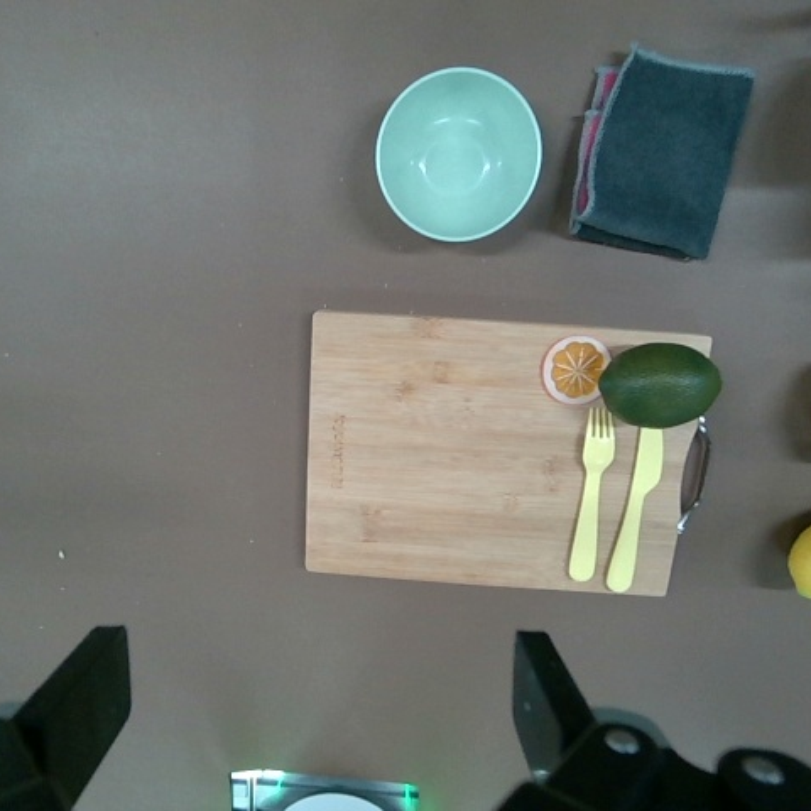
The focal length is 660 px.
The separation between the fingertips and the cutting board near column 451, row 448 measures 0.41 m.
